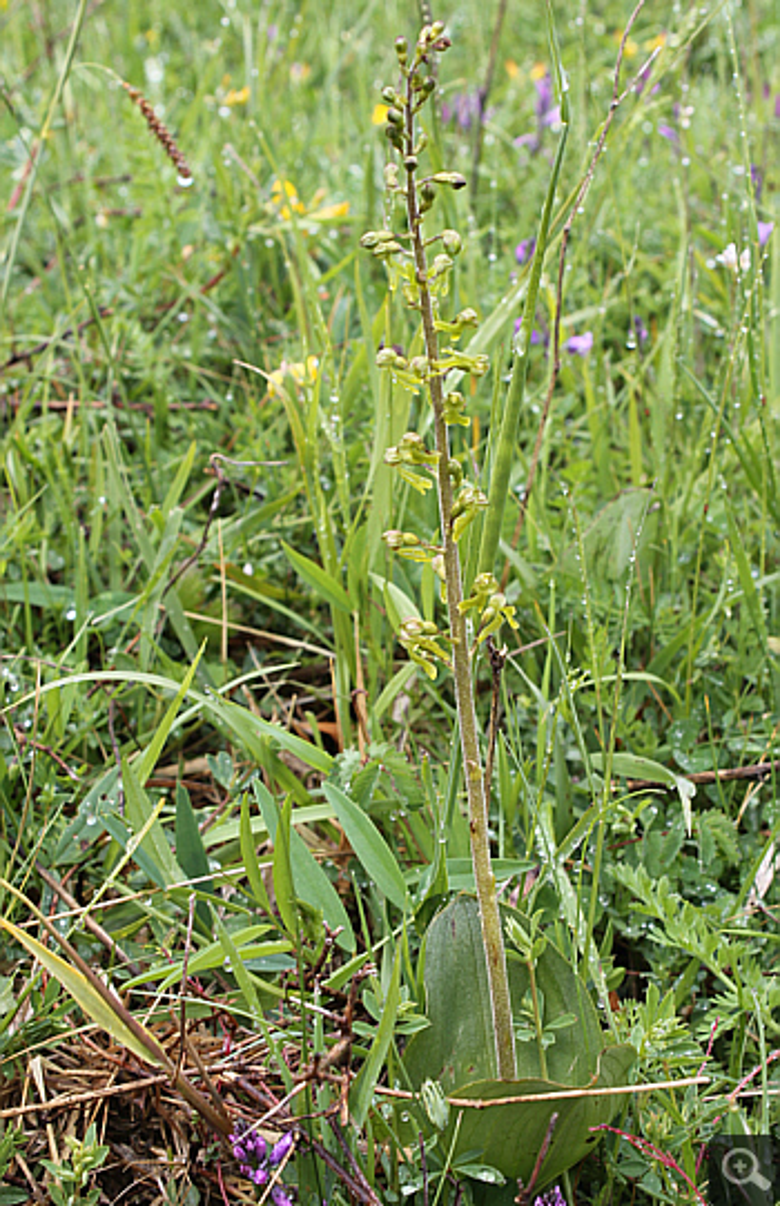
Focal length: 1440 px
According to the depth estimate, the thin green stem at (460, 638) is 43.2 centimetres from the camera.
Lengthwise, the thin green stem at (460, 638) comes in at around 30.6 centimetres.
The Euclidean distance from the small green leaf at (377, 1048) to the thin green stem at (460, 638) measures 13.3 centimetres.
